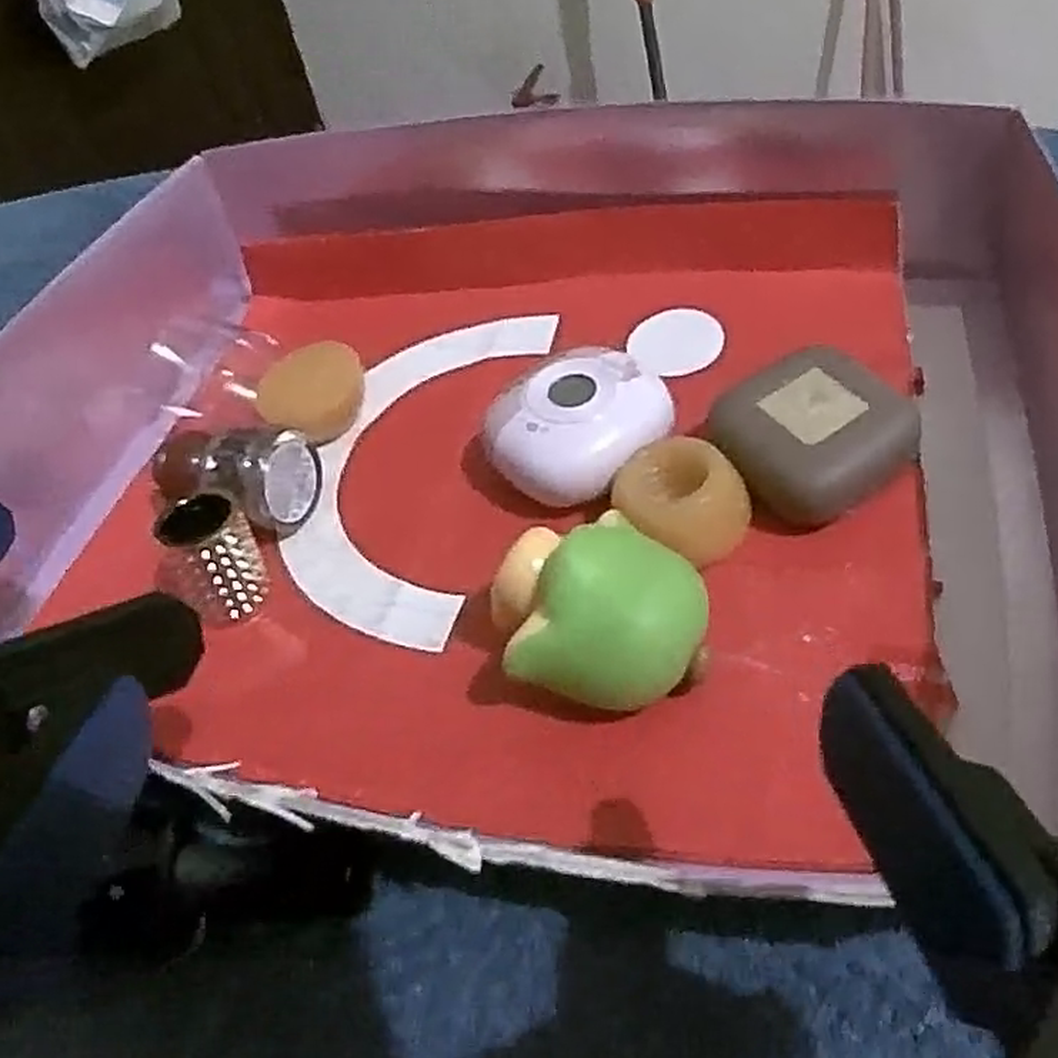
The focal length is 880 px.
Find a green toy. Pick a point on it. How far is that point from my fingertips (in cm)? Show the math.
Where the fingertips would meet: at (489, 672), depth: about 12.9 cm
Green toy: at (618, 621), depth: about 17.4 cm
Forward = object depth - fingertip depth = 17.4 - 12.9 = 4.5 cm
Right of the fingertips: about 2.7 cm
Down from the fingertips: about 0.2 cm
Total distance = sqrt(forward^2 + right^2 + down^2) = sqrt(4.5^2 + 2.7^2 + 0.2^2) = 5.3 cm
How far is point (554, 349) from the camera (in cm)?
29.6
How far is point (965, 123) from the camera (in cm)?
23.5
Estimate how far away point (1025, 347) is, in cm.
22.5
